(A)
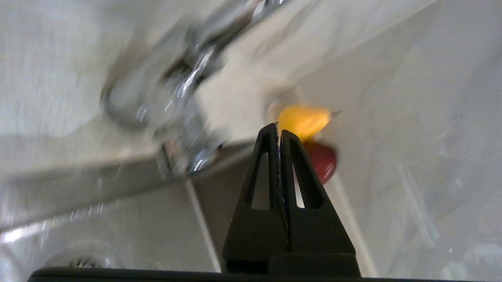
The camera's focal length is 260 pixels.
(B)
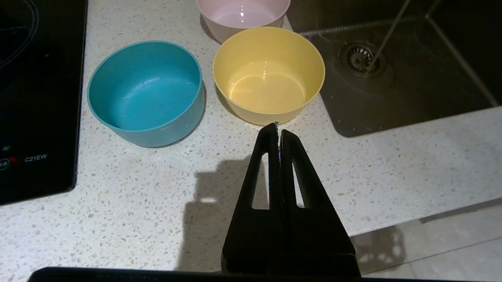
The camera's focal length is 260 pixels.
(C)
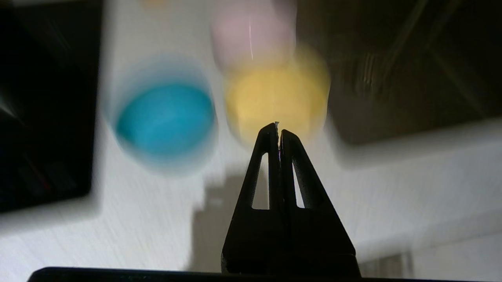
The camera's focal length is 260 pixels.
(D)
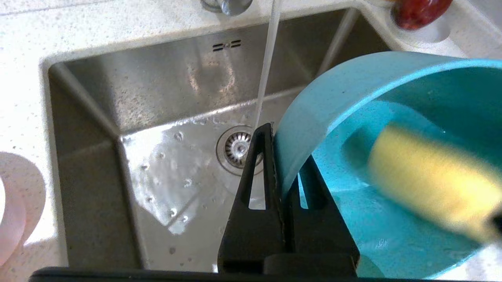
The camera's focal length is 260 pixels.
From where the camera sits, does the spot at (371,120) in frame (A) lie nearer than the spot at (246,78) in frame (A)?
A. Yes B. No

B

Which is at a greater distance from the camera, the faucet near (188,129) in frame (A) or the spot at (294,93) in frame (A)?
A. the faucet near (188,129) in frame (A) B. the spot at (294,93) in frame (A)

B

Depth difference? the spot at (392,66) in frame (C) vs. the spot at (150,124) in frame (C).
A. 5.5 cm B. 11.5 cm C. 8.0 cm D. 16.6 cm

A

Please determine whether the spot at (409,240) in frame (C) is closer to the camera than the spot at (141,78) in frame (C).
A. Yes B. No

A

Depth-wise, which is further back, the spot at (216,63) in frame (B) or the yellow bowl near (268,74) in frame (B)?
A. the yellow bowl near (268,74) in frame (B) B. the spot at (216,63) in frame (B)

A

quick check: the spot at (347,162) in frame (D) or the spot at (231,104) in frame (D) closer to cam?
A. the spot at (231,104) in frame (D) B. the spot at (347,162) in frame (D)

B

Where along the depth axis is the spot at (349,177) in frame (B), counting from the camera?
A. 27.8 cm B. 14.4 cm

A

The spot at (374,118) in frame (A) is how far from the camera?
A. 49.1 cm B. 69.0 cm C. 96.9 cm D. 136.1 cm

A

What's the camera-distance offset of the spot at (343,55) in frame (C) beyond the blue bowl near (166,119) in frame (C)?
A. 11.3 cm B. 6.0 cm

B

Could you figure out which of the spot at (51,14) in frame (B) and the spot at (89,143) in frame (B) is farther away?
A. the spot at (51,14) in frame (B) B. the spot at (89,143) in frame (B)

A

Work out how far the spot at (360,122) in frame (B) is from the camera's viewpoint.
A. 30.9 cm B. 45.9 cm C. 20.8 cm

A

